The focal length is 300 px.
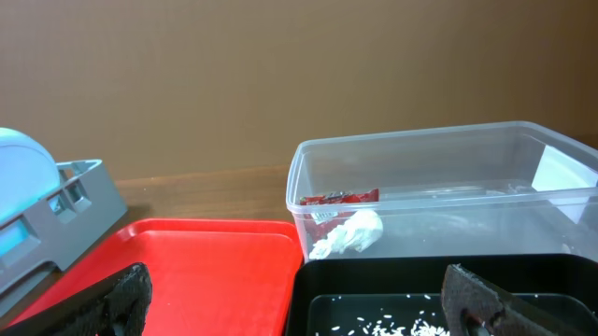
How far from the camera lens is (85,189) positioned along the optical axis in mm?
465

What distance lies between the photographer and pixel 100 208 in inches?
19.29

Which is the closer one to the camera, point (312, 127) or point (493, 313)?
point (493, 313)

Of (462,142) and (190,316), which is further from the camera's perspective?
(462,142)

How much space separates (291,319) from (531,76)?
0.581 m

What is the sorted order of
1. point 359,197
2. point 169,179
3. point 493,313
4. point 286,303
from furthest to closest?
point 169,179, point 359,197, point 286,303, point 493,313

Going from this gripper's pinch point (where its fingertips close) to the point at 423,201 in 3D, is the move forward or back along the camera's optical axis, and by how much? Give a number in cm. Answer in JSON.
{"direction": "forward", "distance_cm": 17.8}

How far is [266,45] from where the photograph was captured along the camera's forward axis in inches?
21.46

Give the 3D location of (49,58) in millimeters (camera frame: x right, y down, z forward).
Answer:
(-480, -212, 583)

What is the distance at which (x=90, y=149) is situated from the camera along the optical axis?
0.665 metres

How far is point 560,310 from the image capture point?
0.265 meters

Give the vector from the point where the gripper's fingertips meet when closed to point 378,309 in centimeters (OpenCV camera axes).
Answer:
(8.0, 10.3, 19.8)

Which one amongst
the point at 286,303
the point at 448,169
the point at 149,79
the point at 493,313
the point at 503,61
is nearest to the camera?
the point at 493,313

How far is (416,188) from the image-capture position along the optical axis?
0.462 m

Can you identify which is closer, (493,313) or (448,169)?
(493,313)

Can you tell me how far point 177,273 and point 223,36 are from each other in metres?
0.405

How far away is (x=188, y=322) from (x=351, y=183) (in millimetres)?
287

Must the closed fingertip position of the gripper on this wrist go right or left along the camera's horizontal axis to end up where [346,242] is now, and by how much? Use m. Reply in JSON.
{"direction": "right", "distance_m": 0.050}

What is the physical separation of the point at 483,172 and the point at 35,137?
879 mm

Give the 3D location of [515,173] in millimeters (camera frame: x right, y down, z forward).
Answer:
(307, 8, 420)

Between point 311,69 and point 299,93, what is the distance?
0.165 ft

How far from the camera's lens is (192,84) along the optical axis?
1.919 feet

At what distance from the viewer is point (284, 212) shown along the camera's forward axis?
474 mm

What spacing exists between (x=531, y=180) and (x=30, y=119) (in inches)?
36.28

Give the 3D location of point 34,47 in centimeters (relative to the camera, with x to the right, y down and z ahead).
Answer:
(-50.2, -23.1, 57.6)

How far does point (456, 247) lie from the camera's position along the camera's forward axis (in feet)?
0.943

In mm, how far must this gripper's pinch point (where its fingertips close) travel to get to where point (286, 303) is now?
218
